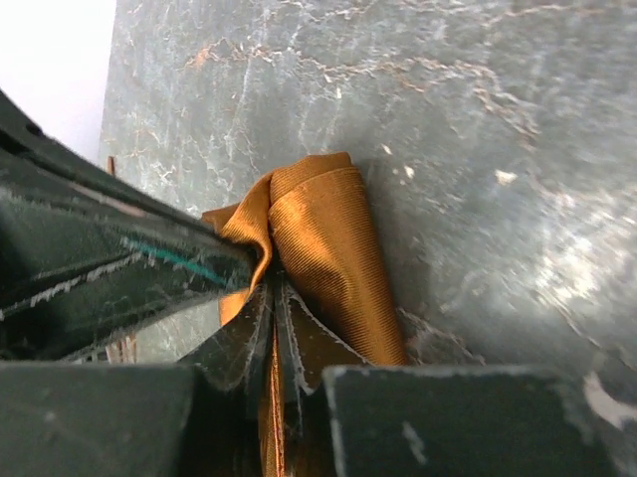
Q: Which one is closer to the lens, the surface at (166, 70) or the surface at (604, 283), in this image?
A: the surface at (604, 283)
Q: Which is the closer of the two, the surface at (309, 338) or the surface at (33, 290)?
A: the surface at (309, 338)
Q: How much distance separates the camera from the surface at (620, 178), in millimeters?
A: approximately 79 mm
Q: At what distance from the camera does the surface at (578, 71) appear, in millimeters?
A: approximately 84 mm
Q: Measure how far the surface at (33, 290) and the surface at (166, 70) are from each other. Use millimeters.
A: approximately 209 mm
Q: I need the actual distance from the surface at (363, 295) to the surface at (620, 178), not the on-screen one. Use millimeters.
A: approximately 58 mm
